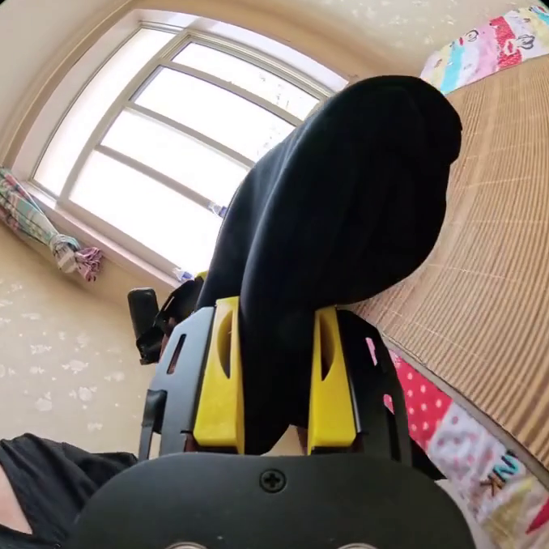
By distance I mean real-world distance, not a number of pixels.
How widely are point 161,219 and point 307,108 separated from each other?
125.4cm

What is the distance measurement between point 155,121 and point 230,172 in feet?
2.26

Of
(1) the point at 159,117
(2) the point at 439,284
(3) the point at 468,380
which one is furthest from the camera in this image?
(1) the point at 159,117

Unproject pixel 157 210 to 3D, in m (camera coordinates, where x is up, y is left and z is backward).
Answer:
(0.442, 0.763, -1.368)

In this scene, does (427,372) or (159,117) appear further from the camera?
(159,117)

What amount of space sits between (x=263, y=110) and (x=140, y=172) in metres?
0.92

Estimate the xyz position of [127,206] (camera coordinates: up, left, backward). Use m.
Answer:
(0.499, 1.000, -1.352)

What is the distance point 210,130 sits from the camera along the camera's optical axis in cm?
132.2

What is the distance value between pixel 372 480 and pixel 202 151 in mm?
1629

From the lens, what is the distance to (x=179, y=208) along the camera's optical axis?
1.37 m

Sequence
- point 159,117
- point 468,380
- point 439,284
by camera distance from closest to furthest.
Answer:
point 468,380, point 439,284, point 159,117

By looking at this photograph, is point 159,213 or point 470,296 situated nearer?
point 470,296

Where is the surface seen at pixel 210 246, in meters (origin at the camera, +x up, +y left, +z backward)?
(0.183, 0.403, -1.417)

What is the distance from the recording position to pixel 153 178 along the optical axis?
52.45 inches

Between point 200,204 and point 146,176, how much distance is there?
452 millimetres

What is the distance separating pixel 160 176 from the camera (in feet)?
4.36

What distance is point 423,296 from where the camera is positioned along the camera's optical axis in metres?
0.30

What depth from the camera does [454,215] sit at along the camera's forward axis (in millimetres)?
317

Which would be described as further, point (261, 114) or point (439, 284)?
point (261, 114)

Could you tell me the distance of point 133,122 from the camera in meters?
1.27

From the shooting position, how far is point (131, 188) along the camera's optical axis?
1.34m

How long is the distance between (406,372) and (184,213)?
1452 mm

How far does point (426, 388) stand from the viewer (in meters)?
0.21
